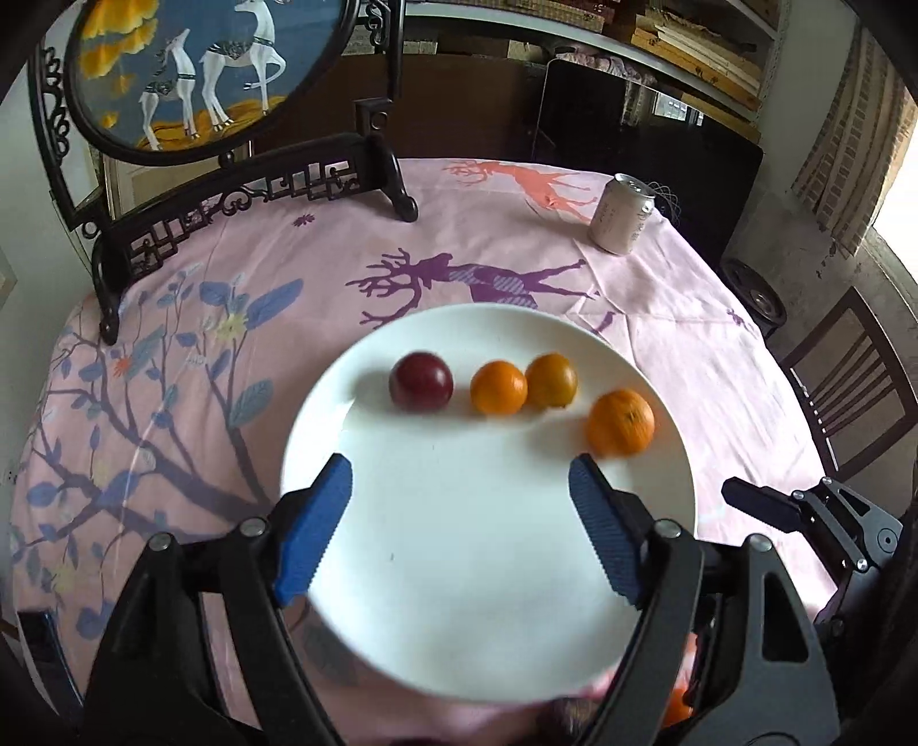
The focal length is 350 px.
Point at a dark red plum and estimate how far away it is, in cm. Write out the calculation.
Position in the image: (420, 382)
Edge pixels: (389, 381), (452, 381)
Size in pixels = 452 − 389 = 63 px
True size ≈ 3.8 cm
Distance = focal length × true size ÷ size in pixels = 350 × 3.8 ÷ 63 = 21.1 cm
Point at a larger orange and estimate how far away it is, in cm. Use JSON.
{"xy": [621, 422], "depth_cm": 20.5}
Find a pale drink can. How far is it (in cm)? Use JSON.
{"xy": [622, 214], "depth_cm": 34.6}
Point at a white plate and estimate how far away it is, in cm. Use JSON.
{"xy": [459, 574], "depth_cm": 17.3}
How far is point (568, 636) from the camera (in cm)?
15.0
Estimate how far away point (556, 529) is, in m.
0.194
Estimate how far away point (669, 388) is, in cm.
27.1
